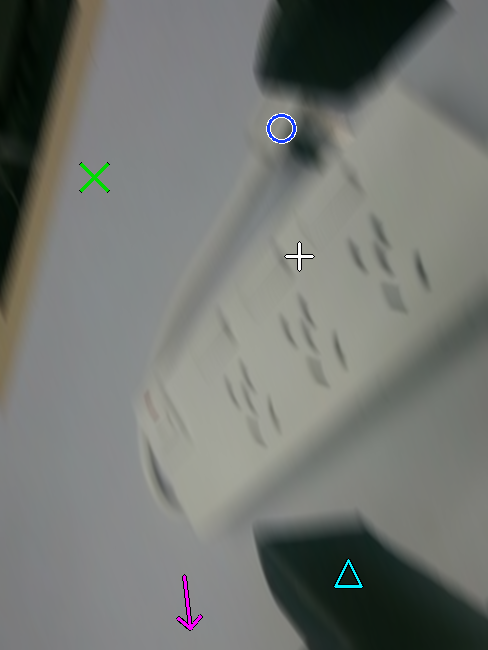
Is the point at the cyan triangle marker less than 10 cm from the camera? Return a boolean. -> true
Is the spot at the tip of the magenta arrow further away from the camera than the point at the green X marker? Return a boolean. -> false
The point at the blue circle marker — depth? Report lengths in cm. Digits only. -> 19.8
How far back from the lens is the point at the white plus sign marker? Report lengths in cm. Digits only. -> 19.5
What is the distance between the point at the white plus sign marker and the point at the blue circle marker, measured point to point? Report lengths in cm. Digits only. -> 5.6
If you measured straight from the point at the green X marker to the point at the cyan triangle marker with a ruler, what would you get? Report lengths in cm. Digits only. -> 34.1
